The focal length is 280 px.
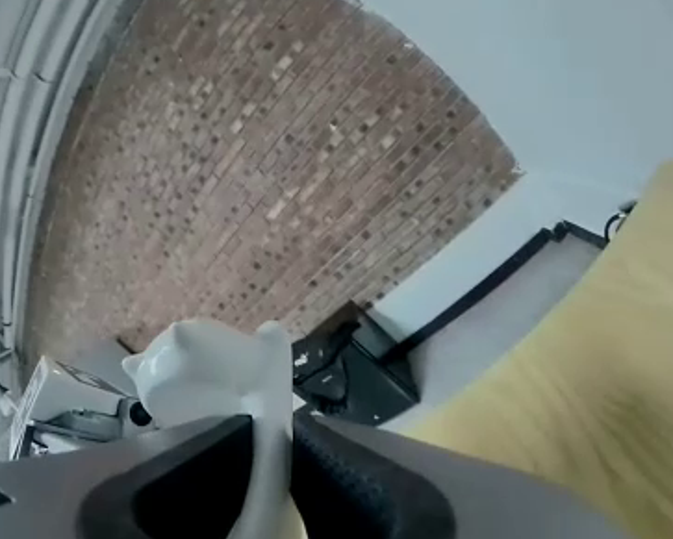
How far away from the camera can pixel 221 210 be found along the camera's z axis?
4.540ft

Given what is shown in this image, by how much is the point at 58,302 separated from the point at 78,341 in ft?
1.42

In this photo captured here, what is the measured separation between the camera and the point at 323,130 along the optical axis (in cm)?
122.6

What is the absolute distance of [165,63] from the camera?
42.15 inches

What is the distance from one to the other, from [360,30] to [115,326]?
8.197 ft

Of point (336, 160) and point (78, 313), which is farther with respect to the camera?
point (78, 313)

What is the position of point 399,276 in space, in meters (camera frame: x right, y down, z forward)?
(0.331, 0.038, 1.489)

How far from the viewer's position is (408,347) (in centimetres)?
162.0

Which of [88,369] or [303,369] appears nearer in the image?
[303,369]

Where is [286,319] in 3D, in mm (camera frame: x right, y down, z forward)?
(-292, 299, 1624)

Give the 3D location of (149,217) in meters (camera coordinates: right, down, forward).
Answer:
(-1.092, -0.322, 1.402)

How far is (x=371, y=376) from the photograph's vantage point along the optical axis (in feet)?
3.90

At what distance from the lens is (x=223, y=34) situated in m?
1.03

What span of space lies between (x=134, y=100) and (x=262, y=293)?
52.16 inches

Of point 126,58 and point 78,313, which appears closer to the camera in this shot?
point 126,58

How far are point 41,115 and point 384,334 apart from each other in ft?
7.88

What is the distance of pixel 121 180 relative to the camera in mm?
1308

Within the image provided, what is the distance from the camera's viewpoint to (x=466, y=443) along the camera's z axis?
0.886 ft

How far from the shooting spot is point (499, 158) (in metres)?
1.24

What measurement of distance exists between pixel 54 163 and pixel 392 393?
97.47 inches

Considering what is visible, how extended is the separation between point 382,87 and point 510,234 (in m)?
0.92
